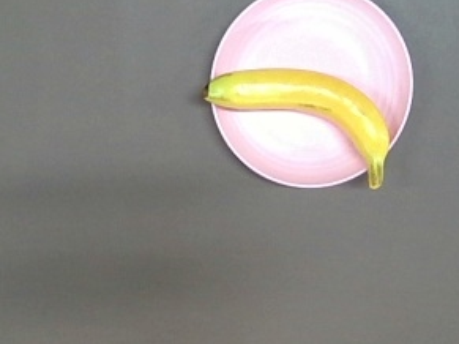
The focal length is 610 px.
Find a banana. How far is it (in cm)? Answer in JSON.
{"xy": [305, 90], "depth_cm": 57.9}
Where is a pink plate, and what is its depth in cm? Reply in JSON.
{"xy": [322, 27], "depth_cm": 60.4}
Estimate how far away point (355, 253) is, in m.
0.65
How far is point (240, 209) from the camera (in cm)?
64.5
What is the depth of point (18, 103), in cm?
62.6
